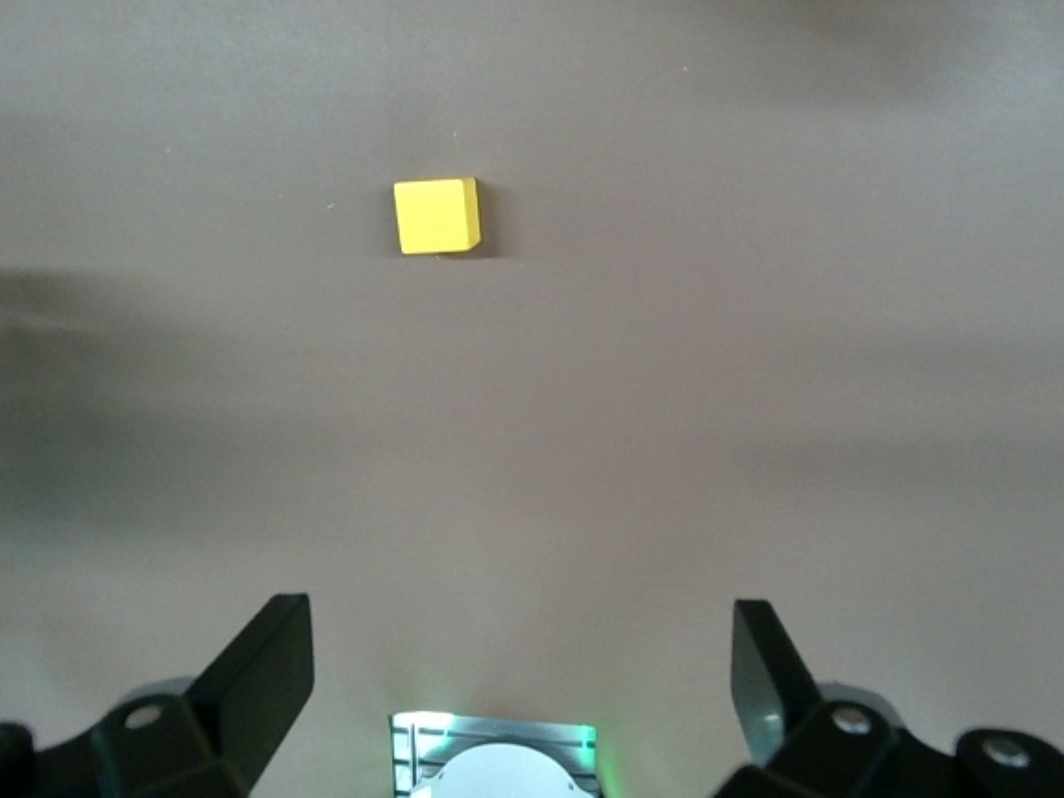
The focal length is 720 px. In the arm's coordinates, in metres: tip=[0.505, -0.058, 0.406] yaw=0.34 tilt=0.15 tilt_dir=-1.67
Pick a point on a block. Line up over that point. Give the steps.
Block: pixel (437, 215)
Where the gripper would land: (590, 301)
Offset right in the picture ≈ -0.106 m
Offset up in the picture ≈ 0.069 m
Picture right, in the arm's axes = (cos(yaw), sin(yaw)) = (cos(0.34), sin(0.34)) = (0.943, 0.333)
Picture up, in the arm's axes = (-sin(yaw), cos(yaw)) = (-0.333, 0.943)
Move = offset right × picture right + offset up × picture up = -0.106 × (0.943, 0.333) + 0.069 × (-0.333, 0.943) = (-0.123, 0.030) m
New position = tip + move = (0.505, -0.058) + (-0.123, 0.030) = (0.382, -0.028) m
Length of the move = √((-0.123)² + 0.030²) = 0.127 m
Already lined up (within 0.02 m)? 0.127 ≥ 0.02, so no
